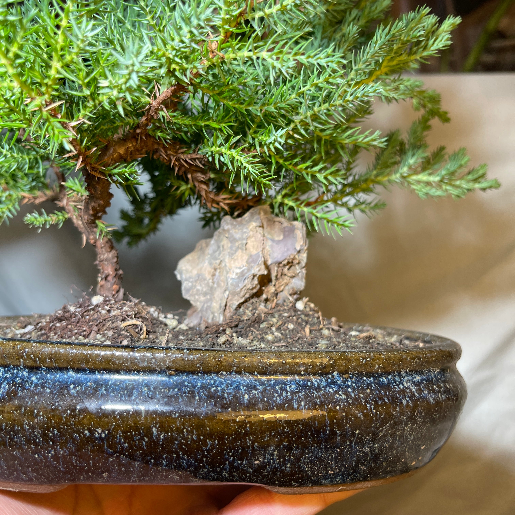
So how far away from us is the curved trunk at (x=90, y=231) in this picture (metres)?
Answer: Estimated at 0.235 m.
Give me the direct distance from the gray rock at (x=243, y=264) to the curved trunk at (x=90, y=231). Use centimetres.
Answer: Best guess: 5.8 cm.
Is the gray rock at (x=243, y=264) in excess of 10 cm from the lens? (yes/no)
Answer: Yes
